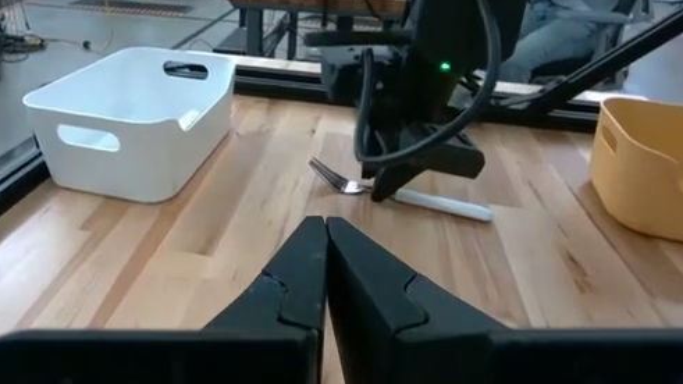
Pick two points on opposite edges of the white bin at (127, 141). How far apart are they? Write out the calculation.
Physical span ~ 19.0 cm
Edge pixels: (28, 116), (226, 131)
Span in pixels = sqrt((226 - 28)**2 + (131 - 116)**2) = 199 px
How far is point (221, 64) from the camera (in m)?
0.519
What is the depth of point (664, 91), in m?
2.783
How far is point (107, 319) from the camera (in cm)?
28.4
